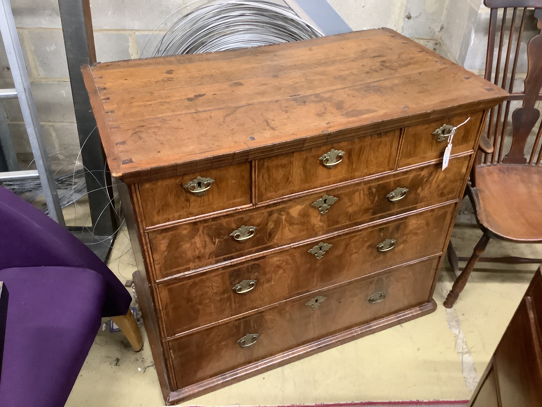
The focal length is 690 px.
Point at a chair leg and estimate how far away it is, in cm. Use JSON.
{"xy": [466, 272], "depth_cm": 224.4}
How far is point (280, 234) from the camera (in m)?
1.796
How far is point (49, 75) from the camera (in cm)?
247.2
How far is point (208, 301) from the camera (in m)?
1.834
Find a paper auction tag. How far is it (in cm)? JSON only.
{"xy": [449, 145], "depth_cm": 181.6}
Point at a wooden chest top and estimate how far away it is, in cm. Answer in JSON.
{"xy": [271, 100], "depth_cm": 173.8}
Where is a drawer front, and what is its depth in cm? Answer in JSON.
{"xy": [300, 217], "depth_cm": 178.7}
